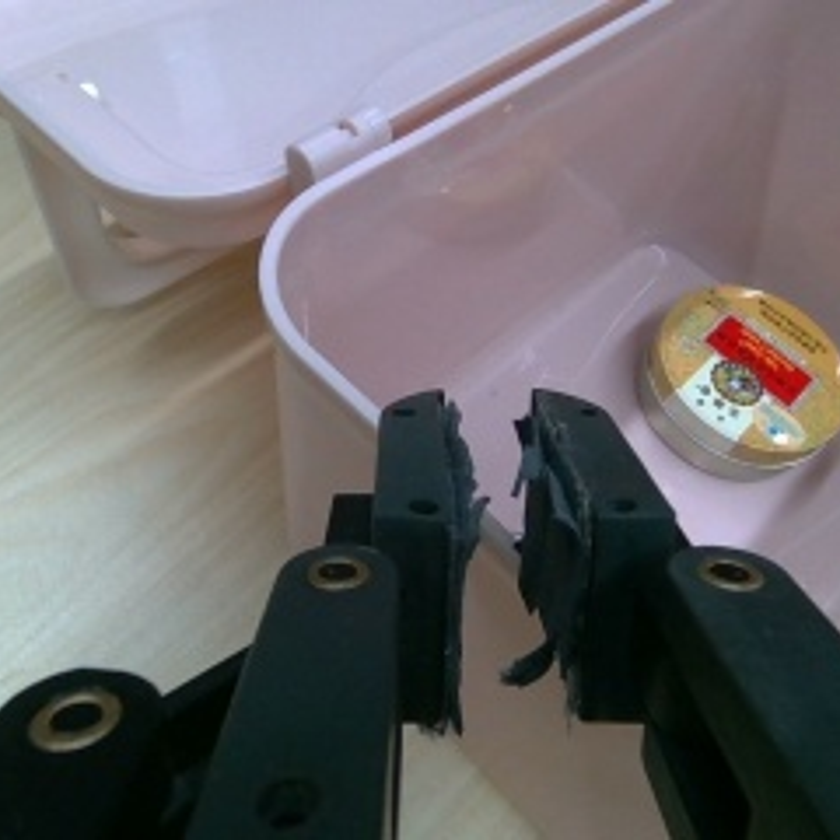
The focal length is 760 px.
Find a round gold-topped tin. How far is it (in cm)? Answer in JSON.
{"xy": [747, 386], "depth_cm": 25.7}
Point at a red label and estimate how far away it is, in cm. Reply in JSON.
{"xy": [736, 341], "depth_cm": 26.7}
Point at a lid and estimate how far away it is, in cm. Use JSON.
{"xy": [169, 89], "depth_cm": 19.2}
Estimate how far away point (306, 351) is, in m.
0.102
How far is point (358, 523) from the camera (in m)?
0.088
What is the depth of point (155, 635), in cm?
21.6
